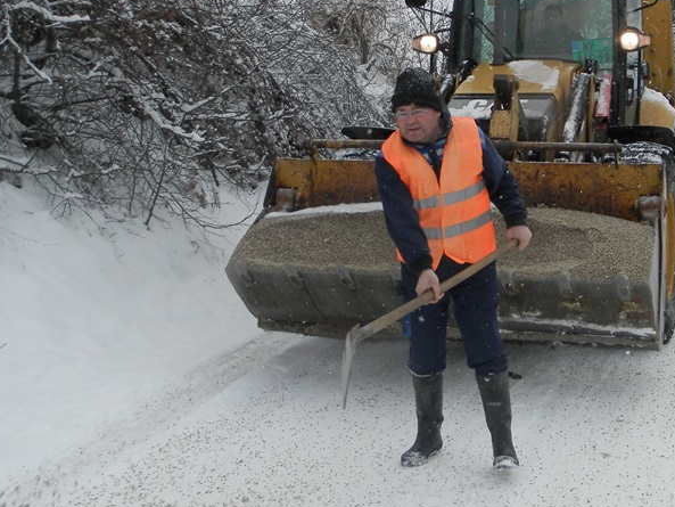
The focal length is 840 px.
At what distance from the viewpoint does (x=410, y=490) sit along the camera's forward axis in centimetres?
344

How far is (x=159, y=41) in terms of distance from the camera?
21.6 ft

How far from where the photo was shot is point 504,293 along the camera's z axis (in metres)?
4.17

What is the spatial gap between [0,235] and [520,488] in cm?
396

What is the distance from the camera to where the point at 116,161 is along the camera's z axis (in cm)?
708

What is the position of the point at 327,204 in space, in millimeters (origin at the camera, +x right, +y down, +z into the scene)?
(-57, -291, 5053)

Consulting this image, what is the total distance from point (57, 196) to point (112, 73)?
1.00 metres

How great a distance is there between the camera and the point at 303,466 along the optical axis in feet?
12.2

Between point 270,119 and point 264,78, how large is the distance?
36 centimetres

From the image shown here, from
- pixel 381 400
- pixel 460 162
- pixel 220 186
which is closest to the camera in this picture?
pixel 460 162

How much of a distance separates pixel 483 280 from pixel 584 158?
179cm

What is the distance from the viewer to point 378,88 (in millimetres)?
12549

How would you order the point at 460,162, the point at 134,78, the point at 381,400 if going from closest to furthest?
the point at 460,162 < the point at 381,400 < the point at 134,78

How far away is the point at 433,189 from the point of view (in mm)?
3436

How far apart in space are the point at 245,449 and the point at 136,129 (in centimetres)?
389

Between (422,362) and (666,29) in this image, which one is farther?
(666,29)

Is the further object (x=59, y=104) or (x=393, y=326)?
(x=59, y=104)

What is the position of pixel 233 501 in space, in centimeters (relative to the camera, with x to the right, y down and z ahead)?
(-41, 99, 343)

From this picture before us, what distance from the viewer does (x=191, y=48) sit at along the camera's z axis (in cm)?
692

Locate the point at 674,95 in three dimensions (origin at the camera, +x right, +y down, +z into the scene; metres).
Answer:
(2.91, -1.37, 7.09)

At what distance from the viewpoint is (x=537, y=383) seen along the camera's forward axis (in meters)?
4.52

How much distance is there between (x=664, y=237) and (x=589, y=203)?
17.2 inches

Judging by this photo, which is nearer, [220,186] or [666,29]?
[666,29]
